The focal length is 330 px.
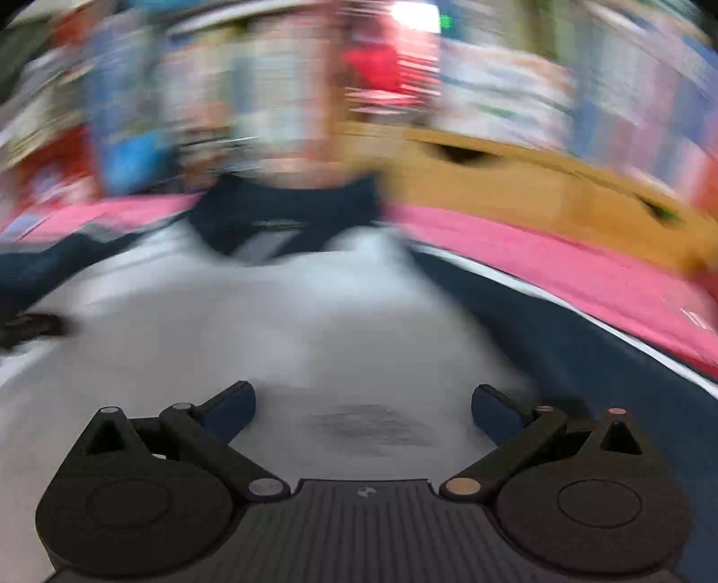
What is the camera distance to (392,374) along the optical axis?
0.497 ft

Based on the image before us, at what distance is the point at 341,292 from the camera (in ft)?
0.651

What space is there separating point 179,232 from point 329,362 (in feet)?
0.638

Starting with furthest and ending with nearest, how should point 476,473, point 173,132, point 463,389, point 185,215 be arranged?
point 173,132
point 185,215
point 463,389
point 476,473

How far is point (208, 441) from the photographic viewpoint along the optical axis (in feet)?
0.232

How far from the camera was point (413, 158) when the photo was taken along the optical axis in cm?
29.4

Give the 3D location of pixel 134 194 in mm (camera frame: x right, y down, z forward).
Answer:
(-309, -155, 356)

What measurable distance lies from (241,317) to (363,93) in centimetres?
25.3

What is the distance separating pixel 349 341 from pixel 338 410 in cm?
4.0

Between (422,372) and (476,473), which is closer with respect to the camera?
(476,473)

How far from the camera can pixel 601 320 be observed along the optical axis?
210 millimetres

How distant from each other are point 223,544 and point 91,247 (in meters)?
0.330

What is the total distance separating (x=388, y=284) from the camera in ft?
0.656

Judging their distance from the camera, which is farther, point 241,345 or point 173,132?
point 173,132

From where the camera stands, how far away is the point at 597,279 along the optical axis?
245mm

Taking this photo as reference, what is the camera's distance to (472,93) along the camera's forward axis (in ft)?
0.821

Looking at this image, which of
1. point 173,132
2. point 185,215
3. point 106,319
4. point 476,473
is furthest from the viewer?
point 173,132

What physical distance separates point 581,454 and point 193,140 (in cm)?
46.2

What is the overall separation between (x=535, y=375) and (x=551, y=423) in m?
0.072

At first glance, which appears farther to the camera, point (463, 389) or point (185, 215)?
point (185, 215)

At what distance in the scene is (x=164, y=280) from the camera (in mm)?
211

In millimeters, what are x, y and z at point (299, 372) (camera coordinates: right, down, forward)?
(-31, 29, 153)

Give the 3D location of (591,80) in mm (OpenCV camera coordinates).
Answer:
(230, -236, 226)
